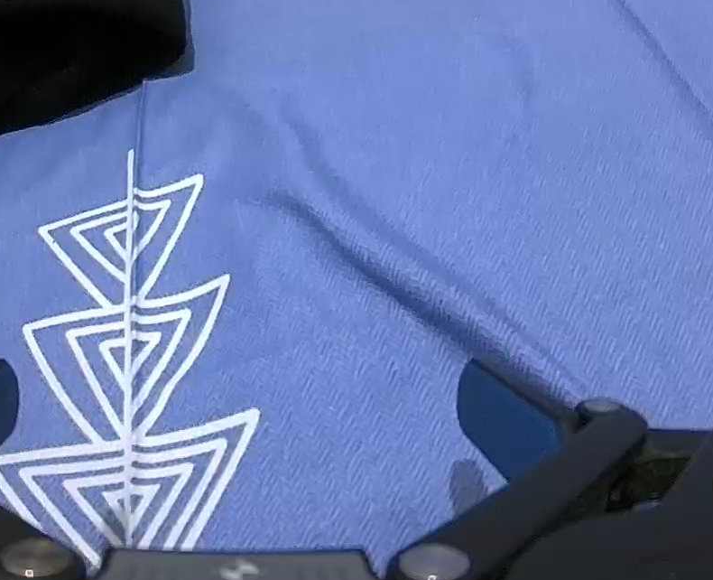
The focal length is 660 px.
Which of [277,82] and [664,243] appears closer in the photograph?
[664,243]

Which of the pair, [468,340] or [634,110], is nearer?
[468,340]

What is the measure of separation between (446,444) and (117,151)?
21.4cm

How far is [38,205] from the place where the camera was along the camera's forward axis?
0.310 m

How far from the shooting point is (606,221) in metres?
0.242

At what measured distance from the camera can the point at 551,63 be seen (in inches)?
11.85

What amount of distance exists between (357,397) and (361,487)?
0.030m

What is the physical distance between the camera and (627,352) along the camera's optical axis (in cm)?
20.9

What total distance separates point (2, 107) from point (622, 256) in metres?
0.314

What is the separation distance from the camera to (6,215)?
12.20 inches

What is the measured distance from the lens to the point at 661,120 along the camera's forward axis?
0.268 m

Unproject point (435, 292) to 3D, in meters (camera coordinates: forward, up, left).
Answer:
(0.232, -0.001, -0.026)

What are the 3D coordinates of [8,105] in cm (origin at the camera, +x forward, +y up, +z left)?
(34.2, 10.0, 18.6)

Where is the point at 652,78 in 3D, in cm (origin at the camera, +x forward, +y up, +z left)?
(28.5, 9.0, -13.3)

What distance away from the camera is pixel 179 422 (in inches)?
8.83

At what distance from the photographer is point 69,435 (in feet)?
0.745

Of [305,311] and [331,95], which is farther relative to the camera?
[331,95]

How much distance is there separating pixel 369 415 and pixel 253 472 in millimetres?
39

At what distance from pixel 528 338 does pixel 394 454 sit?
0.179ft

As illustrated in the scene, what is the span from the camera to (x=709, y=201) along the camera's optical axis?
239 millimetres

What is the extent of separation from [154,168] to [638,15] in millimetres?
245
